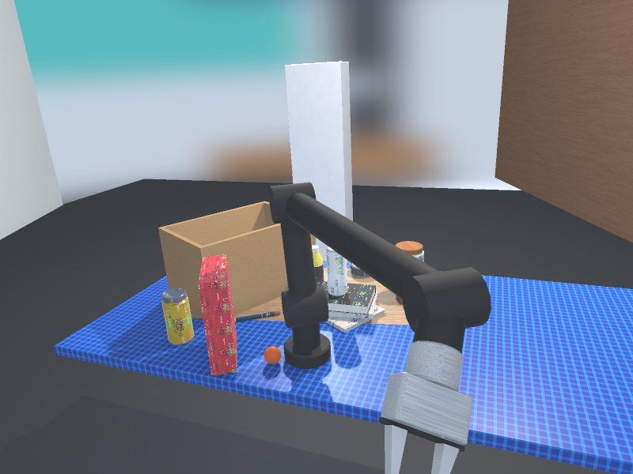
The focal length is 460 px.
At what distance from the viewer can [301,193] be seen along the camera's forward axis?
0.969 m

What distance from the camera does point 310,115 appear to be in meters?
2.754

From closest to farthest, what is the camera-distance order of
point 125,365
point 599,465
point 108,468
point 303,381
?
point 599,465 → point 303,381 → point 125,365 → point 108,468

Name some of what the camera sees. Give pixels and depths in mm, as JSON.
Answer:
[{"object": "box", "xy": [218, 314], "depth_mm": 969}, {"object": "can", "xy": [336, 273], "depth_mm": 1214}, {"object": "jar", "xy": [177, 316], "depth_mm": 1110}, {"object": "marker", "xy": [257, 316], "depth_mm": 1241}]

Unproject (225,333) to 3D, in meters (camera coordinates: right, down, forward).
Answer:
(-0.196, 0.208, 0.985)

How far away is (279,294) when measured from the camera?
4.473 ft

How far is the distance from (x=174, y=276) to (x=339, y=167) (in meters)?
1.648

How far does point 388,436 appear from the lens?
21.12 inches

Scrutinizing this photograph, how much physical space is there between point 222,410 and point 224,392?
0.125 metres

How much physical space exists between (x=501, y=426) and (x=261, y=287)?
2.357ft

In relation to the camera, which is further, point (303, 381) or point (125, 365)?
point (125, 365)

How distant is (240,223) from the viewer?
1.514m

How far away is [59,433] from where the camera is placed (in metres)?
1.918

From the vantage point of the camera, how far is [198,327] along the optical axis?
1219 mm

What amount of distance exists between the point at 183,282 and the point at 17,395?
1.497 metres

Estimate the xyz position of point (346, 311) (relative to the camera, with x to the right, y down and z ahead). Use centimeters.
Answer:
(8.0, 19.6, 120.4)

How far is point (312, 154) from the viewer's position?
2832 mm

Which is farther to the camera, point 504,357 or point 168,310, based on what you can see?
point 168,310
